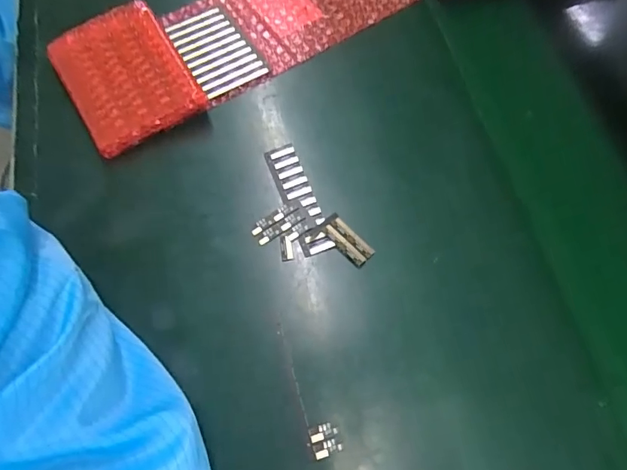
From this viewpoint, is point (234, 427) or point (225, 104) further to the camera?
point (225, 104)

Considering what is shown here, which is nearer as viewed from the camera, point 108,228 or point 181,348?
point 181,348

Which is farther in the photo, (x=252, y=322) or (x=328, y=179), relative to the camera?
(x=328, y=179)

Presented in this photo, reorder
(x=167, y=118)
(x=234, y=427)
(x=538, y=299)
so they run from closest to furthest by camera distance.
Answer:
(x=234, y=427) < (x=538, y=299) < (x=167, y=118)

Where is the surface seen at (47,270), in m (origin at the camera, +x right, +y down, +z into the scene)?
(-0.153, 0.021, 0.277)

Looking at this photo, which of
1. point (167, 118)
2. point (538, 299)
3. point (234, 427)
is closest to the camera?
point (234, 427)

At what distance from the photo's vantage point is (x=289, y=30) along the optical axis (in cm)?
43.7

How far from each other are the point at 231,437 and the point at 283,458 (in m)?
0.04

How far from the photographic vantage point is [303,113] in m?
0.39

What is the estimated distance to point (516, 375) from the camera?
30.4 centimetres

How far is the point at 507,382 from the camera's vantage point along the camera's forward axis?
0.30m

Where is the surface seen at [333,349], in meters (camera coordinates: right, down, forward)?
(0.014, 0.079, 0.316)

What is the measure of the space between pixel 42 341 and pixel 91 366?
29mm

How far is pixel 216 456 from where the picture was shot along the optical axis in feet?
0.95

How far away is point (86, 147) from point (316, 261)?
8.50 inches

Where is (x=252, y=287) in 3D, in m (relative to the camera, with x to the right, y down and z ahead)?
(-0.043, 0.038, 0.335)

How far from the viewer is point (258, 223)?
1.155 feet

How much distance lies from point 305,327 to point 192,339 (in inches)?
3.07

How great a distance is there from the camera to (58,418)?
0.24m

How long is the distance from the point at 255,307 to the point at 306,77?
0.695 ft

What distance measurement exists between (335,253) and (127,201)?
0.17 m

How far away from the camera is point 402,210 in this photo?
34.5cm

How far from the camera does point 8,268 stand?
25.6 centimetres
